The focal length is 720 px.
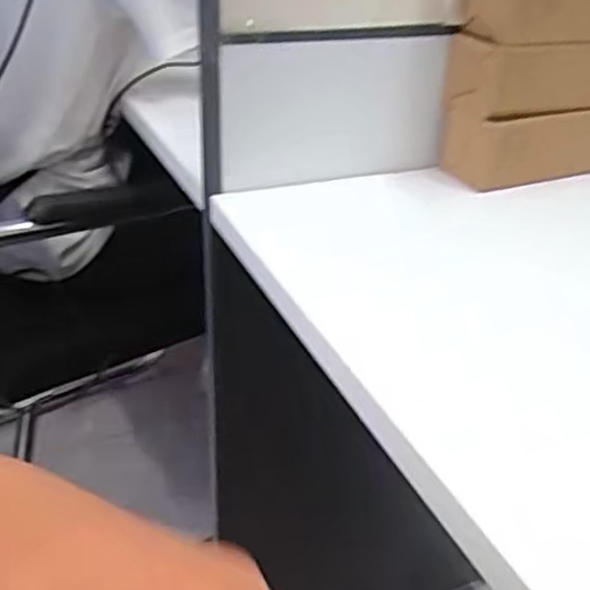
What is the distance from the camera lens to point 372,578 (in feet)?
4.41

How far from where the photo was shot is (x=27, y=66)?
940 mm

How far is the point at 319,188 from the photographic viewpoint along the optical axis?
0.68 meters

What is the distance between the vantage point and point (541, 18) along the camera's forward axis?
62.0cm

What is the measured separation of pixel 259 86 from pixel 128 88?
363 millimetres

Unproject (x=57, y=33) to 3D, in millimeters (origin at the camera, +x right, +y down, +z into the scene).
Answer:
(-308, -339, 933)

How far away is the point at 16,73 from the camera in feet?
3.08

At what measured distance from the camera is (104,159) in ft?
3.41

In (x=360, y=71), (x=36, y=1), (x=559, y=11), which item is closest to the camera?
(x=559, y=11)

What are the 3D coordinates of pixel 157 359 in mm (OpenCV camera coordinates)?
(-319, 149, 1701)

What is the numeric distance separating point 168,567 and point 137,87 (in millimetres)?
879

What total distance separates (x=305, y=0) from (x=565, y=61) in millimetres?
308

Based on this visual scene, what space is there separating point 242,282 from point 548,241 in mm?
525

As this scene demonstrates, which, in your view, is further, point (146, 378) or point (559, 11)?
point (146, 378)

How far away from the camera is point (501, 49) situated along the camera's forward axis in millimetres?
641

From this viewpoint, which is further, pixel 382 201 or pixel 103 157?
pixel 103 157

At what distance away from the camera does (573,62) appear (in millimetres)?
654

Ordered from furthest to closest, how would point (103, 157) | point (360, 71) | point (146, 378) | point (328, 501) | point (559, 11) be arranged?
point (146, 378), point (328, 501), point (103, 157), point (360, 71), point (559, 11)

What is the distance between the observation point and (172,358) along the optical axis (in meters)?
1.69

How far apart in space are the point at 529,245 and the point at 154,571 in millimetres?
573

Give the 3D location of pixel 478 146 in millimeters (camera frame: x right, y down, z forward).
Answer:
(171, -138, 666)

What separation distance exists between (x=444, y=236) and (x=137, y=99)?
48.0 centimetres

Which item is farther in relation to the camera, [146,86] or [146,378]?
[146,378]
